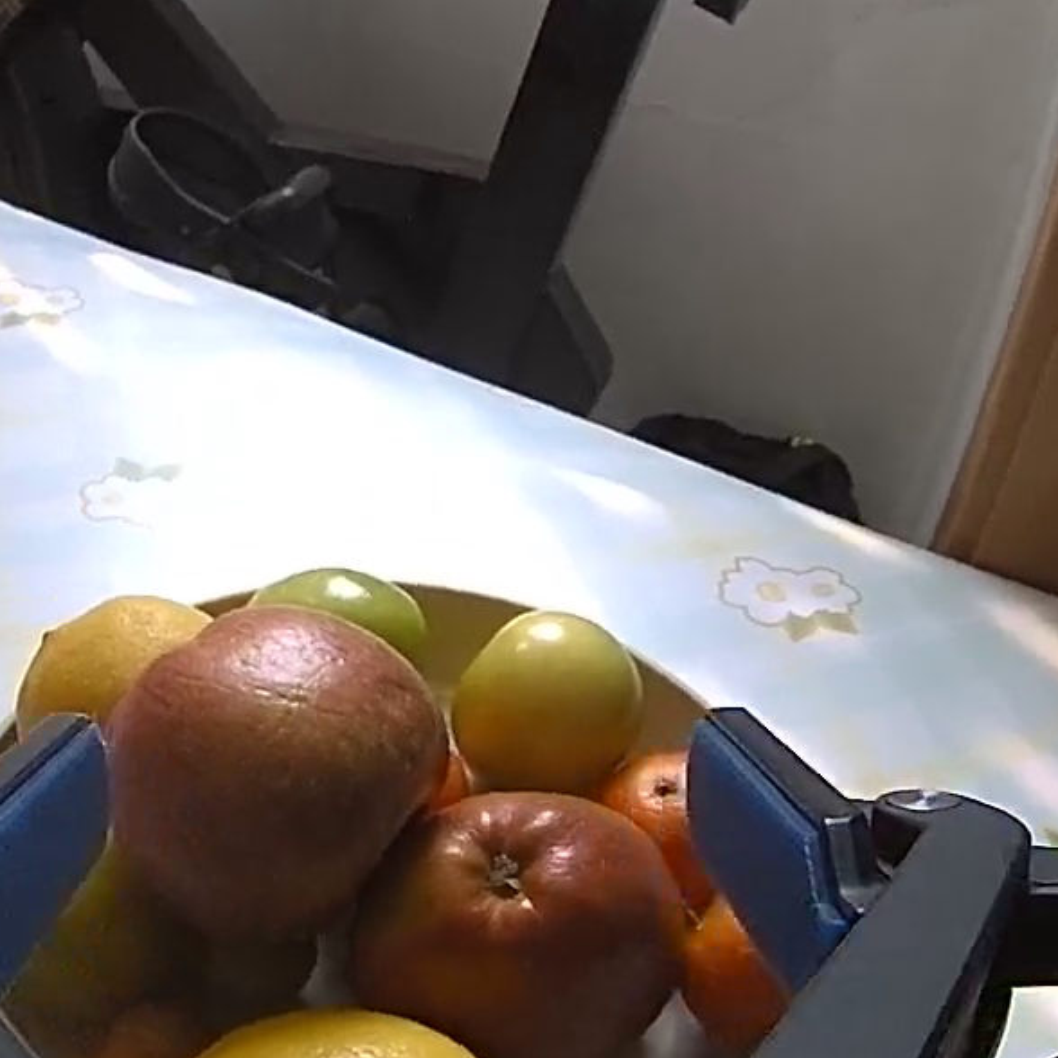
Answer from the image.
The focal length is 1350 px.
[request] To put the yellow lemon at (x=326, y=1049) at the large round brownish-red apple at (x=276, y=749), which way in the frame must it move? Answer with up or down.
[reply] up
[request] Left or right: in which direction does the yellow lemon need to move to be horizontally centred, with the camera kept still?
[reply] right
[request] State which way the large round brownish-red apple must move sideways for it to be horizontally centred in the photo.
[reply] right
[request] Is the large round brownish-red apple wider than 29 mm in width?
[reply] yes
